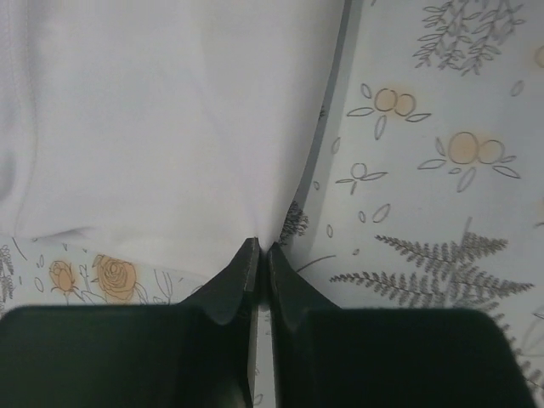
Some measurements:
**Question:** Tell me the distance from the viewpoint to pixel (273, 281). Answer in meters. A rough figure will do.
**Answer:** Estimated at 0.09 meters.

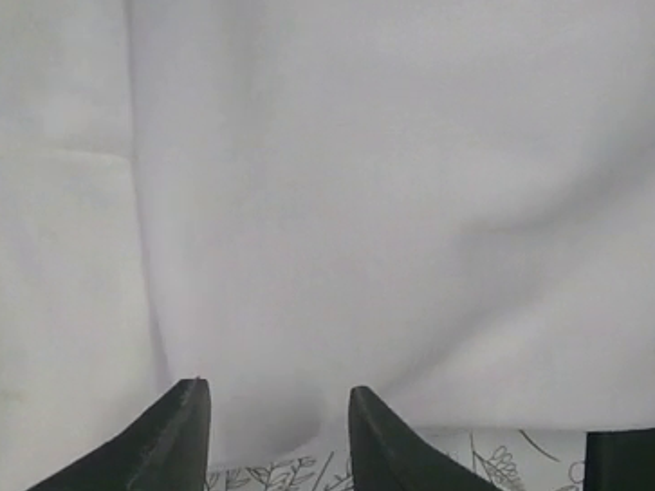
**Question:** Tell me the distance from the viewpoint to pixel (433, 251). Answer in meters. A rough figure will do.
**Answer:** Estimated at 0.19 meters.

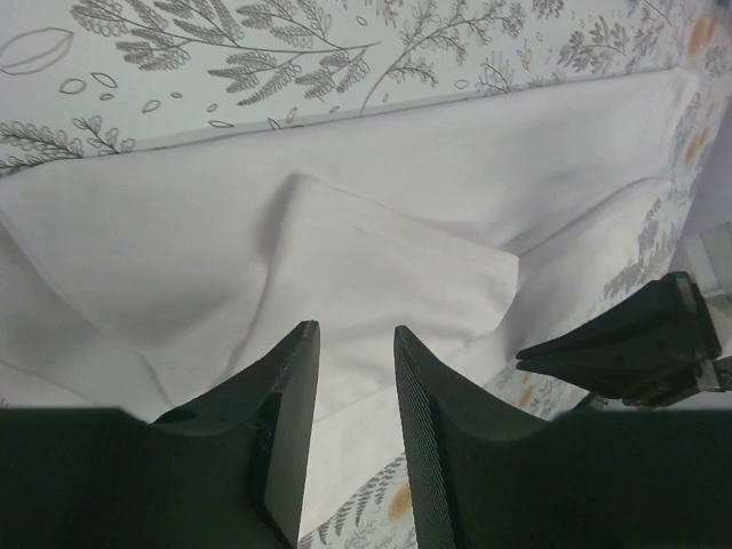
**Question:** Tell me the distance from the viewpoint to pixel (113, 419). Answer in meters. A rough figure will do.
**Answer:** Estimated at 0.03 meters.

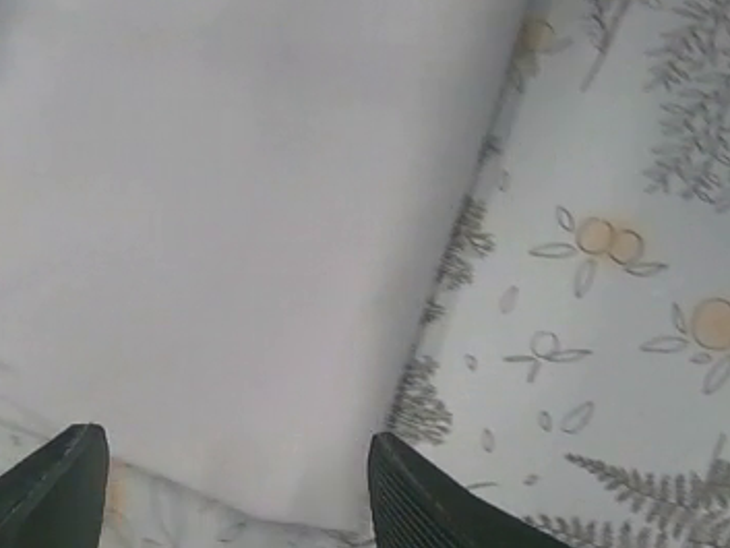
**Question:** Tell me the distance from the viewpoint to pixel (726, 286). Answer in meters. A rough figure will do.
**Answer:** Estimated at 0.22 meters.

